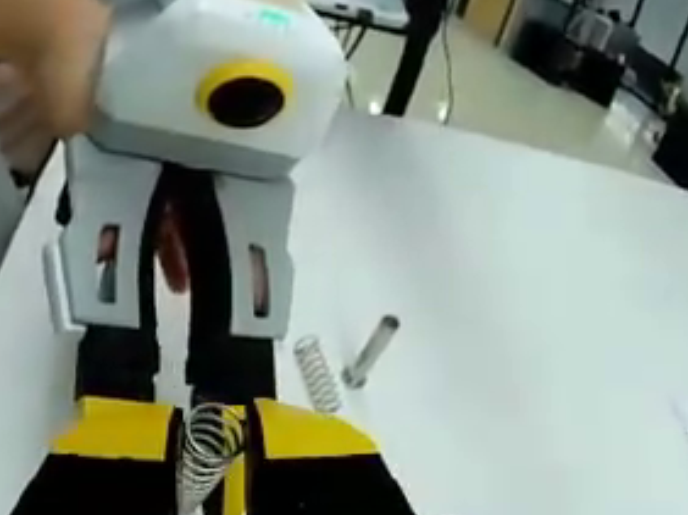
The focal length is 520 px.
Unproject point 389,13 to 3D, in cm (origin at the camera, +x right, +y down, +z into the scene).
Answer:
(5.5, -23.7, 47.5)

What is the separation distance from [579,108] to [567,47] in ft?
2.144

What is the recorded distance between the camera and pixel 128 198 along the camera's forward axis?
154 mm

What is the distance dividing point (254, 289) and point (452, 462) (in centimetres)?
20.5

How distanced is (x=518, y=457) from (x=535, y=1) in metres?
5.034

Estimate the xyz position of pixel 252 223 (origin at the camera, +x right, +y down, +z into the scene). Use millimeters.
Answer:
(-32, -12, 179)

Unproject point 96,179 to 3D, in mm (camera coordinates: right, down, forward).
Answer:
(-78, -24, 149)

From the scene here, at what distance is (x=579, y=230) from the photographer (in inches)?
24.21

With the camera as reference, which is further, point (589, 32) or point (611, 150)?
point (589, 32)

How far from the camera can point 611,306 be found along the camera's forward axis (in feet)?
1.671

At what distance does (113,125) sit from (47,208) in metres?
0.248

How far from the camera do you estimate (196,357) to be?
164 mm

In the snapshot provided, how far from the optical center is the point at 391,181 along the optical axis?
1.762ft

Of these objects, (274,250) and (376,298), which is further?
(376,298)

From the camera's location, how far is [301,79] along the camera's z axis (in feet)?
0.440

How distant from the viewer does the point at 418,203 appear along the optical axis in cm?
52.3

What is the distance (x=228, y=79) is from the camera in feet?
0.423

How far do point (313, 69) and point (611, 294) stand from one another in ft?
1.683

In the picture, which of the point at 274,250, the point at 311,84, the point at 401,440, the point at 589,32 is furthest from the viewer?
the point at 589,32

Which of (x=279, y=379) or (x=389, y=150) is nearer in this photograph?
(x=279, y=379)

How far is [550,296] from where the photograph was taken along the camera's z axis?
480mm

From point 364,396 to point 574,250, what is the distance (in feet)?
1.215

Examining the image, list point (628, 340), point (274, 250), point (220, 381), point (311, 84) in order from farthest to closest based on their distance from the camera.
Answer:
point (628, 340) > point (274, 250) > point (220, 381) > point (311, 84)
